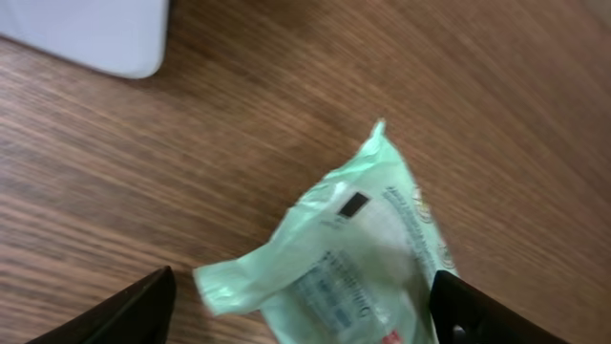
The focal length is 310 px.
The pale green packet near (352, 257) is positioned to the gripper's right.
The photo places the pale green packet near (352, 257) at a depth of 94 mm.
For the arm to point straight at the pale green packet near (352, 257), its up/down shift in the gripper's own frame is 8 mm up.
